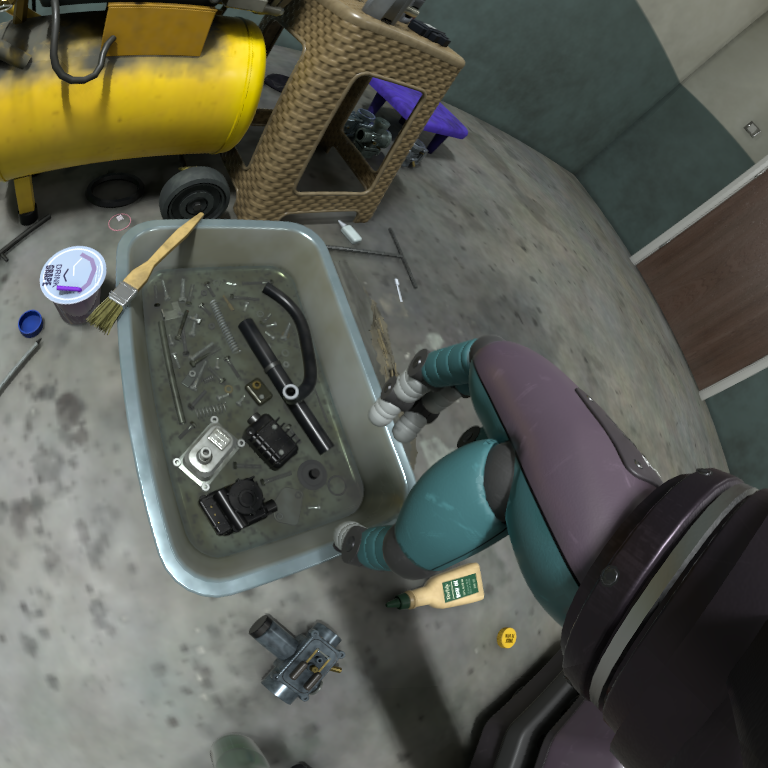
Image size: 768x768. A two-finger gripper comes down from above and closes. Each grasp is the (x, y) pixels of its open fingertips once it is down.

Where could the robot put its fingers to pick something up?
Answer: [[501, 654], [507, 620]]

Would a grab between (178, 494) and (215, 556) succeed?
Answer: No

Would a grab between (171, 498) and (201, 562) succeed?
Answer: No

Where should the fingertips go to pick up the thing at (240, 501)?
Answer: [[222, 475], [253, 536]]

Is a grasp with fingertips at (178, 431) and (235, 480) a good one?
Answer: Yes

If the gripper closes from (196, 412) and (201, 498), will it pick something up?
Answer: Yes

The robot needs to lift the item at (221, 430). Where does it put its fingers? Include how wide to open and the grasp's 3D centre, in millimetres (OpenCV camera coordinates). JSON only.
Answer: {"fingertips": [[189, 433], [231, 470]], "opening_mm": 57, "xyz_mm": [-175, 69, 359]}

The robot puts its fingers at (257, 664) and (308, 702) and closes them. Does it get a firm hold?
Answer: Yes

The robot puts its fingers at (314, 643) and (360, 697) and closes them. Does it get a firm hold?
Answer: No

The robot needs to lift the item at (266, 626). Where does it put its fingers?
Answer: [[296, 624], [336, 668]]

